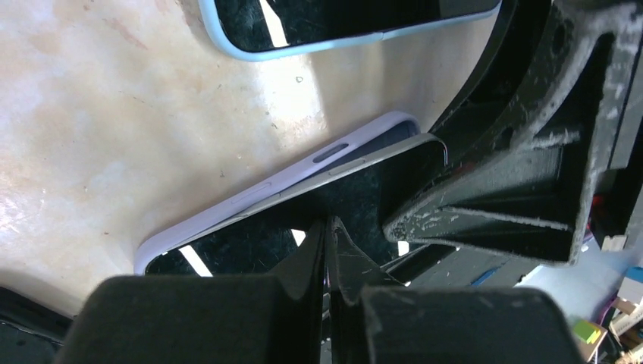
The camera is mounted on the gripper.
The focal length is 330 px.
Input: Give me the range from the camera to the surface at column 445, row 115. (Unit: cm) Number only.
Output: 15.8
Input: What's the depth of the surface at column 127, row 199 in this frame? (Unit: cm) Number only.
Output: 12.6
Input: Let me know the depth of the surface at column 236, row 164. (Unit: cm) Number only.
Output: 14.2
